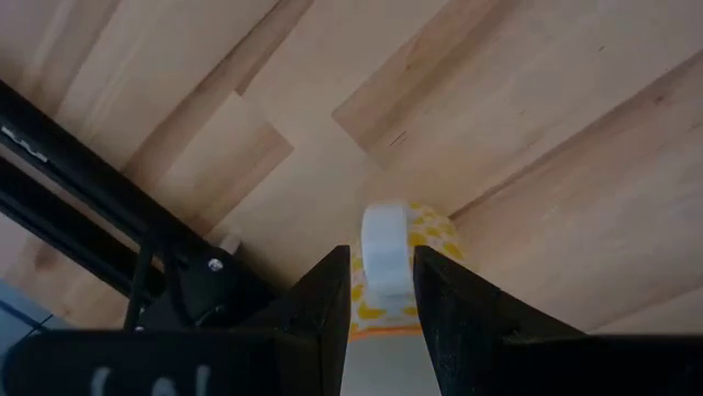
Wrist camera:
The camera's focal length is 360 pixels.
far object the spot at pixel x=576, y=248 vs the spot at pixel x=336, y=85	The spot at pixel x=576, y=248.
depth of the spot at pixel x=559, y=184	20 cm.
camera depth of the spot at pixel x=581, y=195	20 cm.
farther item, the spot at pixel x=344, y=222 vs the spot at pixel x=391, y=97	The spot at pixel x=344, y=222.
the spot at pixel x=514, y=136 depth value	19 cm.
